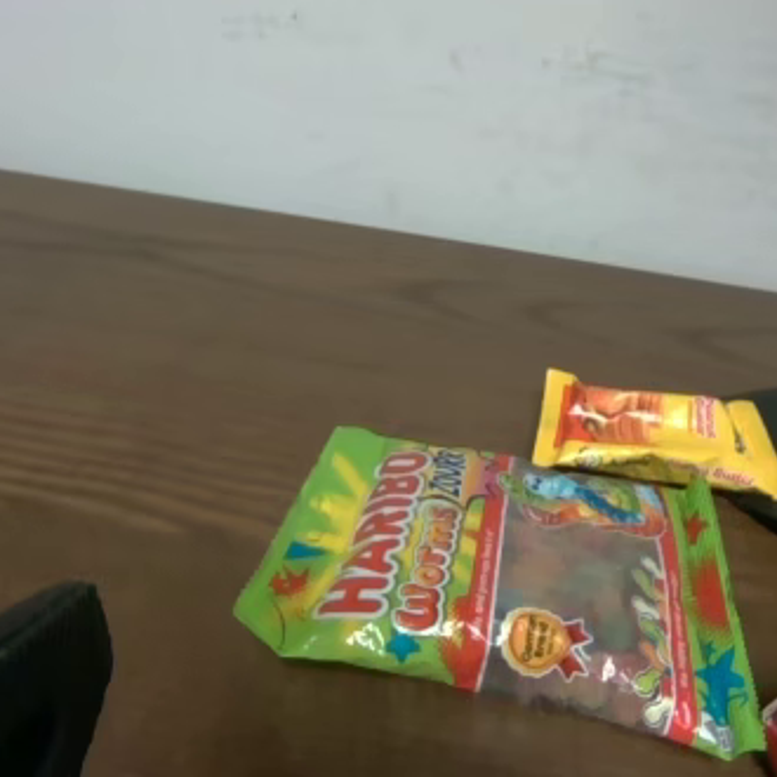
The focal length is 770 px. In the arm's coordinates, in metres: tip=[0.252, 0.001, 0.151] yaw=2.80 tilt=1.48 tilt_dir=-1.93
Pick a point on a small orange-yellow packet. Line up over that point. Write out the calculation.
Small orange-yellow packet: pixel (653, 436)
Spot straight below the gripper: below the image
Error right in the image ~ 0.121 m
Error up in the image ~ 0.238 m
Image right, in the arm's axes = (cos(yaw), sin(yaw)) = (cos(2.80), sin(2.80)) = (-0.942, 0.335)
Image up, in the arm's axes = (-sin(yaw), cos(yaw)) = (-0.335, -0.942)
Move = error right * image right + error up * image up = 0.121 * (-0.942, 0.335) + 0.238 * (-0.335, -0.942) = (-0.194, -0.184) m
New position = tip + move = (0.252, 0.001) + (-0.194, -0.184) = (0.058, -0.183) m
Length of the move = sqrt((-0.194)**2 + (-0.184)**2) = 0.267 m
Lined up to begin with (within 0.02 m)? 0.267 >= 0.02, so no
